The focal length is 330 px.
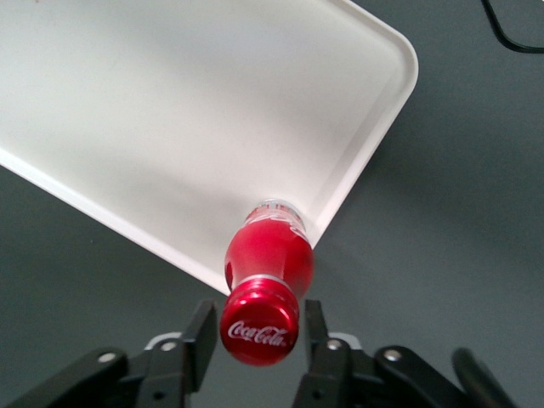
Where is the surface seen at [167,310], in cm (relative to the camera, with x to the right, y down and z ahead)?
(-10.1, 9.9, 30.3)

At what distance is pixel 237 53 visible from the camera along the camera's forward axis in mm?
278

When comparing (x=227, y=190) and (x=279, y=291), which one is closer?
(x=279, y=291)

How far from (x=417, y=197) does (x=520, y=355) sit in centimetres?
18.7

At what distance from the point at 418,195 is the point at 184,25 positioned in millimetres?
251

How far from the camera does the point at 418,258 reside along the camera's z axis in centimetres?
30.0

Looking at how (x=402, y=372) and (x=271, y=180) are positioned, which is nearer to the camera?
(x=402, y=372)

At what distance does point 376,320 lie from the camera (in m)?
0.306

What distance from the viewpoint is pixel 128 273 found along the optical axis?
298 millimetres

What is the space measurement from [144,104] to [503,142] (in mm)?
318

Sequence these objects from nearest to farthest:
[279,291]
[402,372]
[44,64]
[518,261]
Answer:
[402,372]
[279,291]
[44,64]
[518,261]

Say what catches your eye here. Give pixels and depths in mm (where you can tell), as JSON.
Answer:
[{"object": "black cable", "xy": [505, 38]}, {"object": "bottle", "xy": [269, 256], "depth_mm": 159}, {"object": "beige tray", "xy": [169, 103], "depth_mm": 282}]

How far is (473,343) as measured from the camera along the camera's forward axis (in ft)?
1.017

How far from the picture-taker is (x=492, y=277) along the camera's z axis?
0.996ft

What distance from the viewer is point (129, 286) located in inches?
11.80

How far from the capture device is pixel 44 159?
0.935 ft

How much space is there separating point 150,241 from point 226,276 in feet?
0.493

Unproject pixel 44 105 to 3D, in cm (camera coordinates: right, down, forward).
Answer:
(-20.0, -8.5, 28.0)
